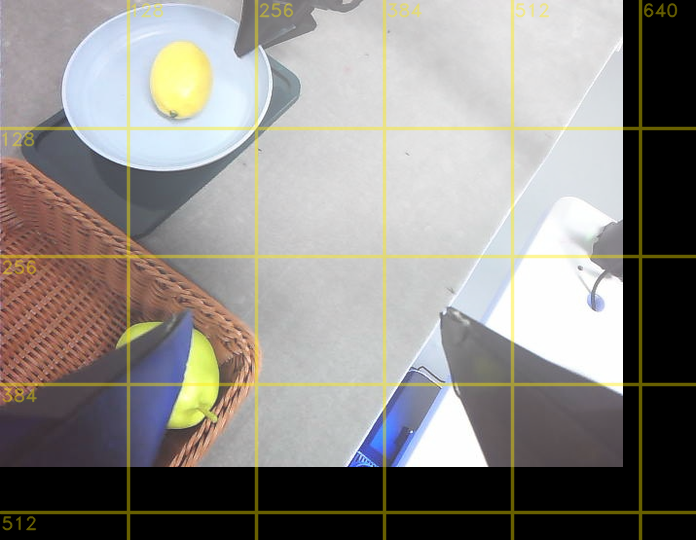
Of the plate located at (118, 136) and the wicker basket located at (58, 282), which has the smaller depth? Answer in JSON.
{"answer": "wicker basket"}
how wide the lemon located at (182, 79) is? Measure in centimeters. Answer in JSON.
{"answer_cm": 6.1}
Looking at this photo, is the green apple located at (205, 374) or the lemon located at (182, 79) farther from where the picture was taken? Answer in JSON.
{"answer": "lemon"}
